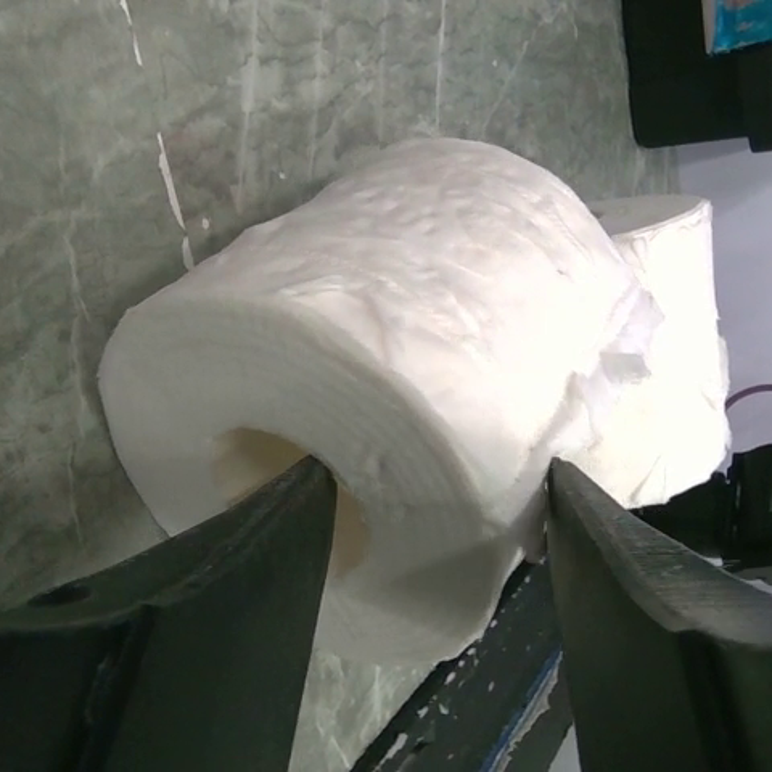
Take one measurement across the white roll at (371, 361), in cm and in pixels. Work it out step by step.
Real size: about 8.1 cm
Edges: (224, 250), (541, 490)
Size in pixels = sqrt((541 - 224)^2 + (490 - 250)^2) = 398 px
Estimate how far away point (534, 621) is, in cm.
37.9
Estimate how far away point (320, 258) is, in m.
0.135
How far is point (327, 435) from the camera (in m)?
0.131
